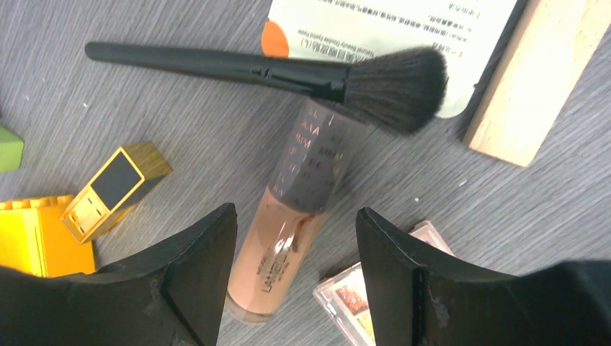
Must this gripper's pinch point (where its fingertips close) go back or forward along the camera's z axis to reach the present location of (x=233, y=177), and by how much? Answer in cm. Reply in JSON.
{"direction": "forward", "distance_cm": 2.7}

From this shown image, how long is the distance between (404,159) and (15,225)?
26.9cm

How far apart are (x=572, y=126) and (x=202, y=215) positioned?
7.38 inches

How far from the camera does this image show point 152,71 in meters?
0.17

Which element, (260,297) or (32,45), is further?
(32,45)

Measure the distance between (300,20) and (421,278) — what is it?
0.405 ft

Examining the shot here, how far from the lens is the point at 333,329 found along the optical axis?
0.18 metres

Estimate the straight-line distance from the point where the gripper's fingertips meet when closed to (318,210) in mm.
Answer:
14

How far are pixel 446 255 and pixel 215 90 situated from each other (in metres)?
0.14

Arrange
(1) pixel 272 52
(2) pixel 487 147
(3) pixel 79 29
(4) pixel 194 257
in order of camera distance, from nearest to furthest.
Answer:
(4) pixel 194 257, (2) pixel 487 147, (1) pixel 272 52, (3) pixel 79 29

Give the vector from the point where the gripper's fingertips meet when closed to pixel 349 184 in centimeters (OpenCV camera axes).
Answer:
(2.7, -1.4, 0.9)

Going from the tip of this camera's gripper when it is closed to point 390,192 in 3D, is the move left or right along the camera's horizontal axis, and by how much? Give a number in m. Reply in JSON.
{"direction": "right", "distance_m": 0.047}

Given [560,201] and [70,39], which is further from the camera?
[70,39]

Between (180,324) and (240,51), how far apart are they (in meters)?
0.13

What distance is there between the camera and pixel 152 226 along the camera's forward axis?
20.0cm

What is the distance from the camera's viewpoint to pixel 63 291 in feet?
0.14

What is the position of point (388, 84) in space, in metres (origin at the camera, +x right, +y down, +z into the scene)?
(0.035, -0.037, 0.125)

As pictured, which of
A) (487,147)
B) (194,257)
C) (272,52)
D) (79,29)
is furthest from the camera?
(79,29)

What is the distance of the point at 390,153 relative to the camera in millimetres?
150

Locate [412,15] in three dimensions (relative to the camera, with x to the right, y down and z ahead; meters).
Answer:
(0.047, -0.068, 0.130)

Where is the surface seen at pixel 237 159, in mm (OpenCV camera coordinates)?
(-36, -10, 173)

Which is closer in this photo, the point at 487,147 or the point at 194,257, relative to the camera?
the point at 194,257

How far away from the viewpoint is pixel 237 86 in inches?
6.43

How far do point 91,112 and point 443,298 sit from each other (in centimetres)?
21.7

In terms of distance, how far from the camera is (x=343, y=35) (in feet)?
0.46

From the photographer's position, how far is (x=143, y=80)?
17.8cm

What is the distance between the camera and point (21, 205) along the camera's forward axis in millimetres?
191
